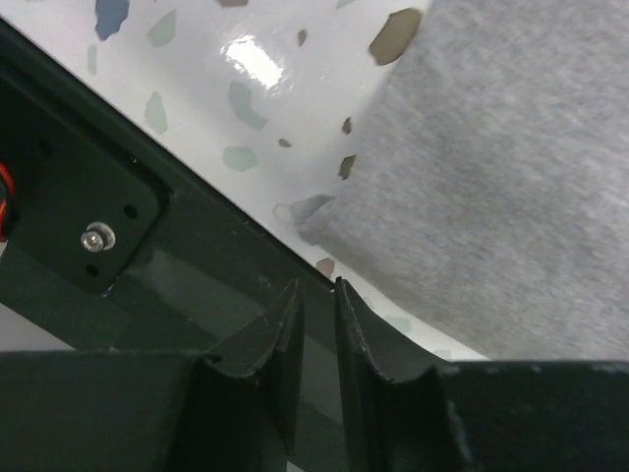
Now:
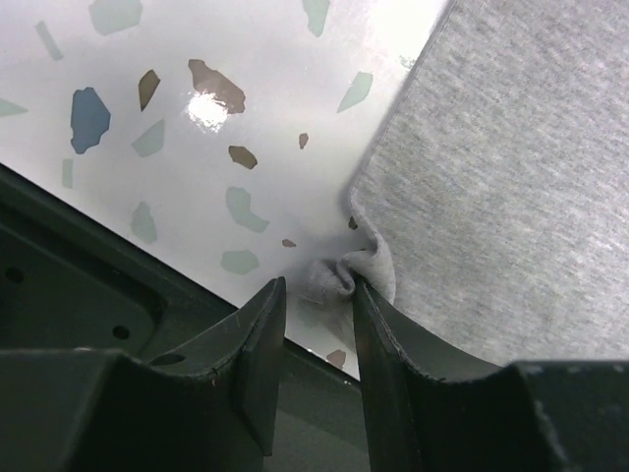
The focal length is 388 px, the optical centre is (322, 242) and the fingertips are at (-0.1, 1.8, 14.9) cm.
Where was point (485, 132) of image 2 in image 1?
[501, 70]
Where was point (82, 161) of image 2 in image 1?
[104, 48]
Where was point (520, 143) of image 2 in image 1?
[538, 85]
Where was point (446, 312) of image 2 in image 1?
[449, 253]
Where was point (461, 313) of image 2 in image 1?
[464, 255]
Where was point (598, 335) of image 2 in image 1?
[604, 296]
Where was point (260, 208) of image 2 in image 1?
[260, 106]
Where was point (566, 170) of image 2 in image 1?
[584, 118]
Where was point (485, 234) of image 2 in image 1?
[492, 177]
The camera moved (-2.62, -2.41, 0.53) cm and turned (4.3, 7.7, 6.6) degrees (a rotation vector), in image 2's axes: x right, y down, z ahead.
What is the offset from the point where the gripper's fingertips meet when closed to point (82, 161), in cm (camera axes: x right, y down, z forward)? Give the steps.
Match in image 1: (104, 48)
Lens distortion: small
Without the rotation = (104, 48) rotated by (-4.3, -7.7, -6.6) degrees = (17, 98)
Shift in x = 17 - 82 = -65 px
Pixels from centre = 17 - 322 = -305 px
Depth = (focal length * move right - pixels from centre * move ahead) / shift = (388 * (-2.62) - (-305) * 0.53) / (-65) = (-1016.56 - (-161.65)) / (-65) = -854.91 / (-65) = 13.2 cm
Right of the camera = (x - centre x) * depth / focal length = (82 - 322) * 13.2 / 388 = -8.2 cm
Down from the camera = (y - centre y) * depth / focal length = (161 - 242) * 13.2 / 388 = -2.8 cm
From the fingertips = (right, down, depth) - fingertips = (-8.2, -2.8, 13.2) - (-0.1, 1.8, 14.9) = (-8.1, -4.6, -1.7) cm
Between the fingers? no
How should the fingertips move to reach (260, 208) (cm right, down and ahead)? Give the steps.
Match in image 1: (260, 106)
Lens distortion: small
Without the rotation = (260, 106) rotated by (-4.3, -7.7, -6.6) degrees = (193, 145)
Shift in x = 193 - 260 = -67 px
Pixels from centre = 193 - 322 = -129 px
Depth = (focal length * move right - pixels from centre * move ahead) / shift = (388 * (-2.62) - (-129) * 0.53) / (-67) = (-1016.56 - (-68.37)) / (-67) = -948.19 / (-67) = 14.2 cm
Right of the camera = (x - centre x) * depth / focal length = (260 - 322) * 14.2 / 388 = -2.3 cm
Down from the camera = (y - centre y) * depth / focal length = (208 - 242) * 14.2 / 388 = -1.2 cm
From the fingertips = (right, down, depth) - fingertips = (-2.3, -1.2, 14.2) - (-0.1, 1.8, 14.9) = (-2.2, -3.0, -0.7) cm
Between the fingers? no
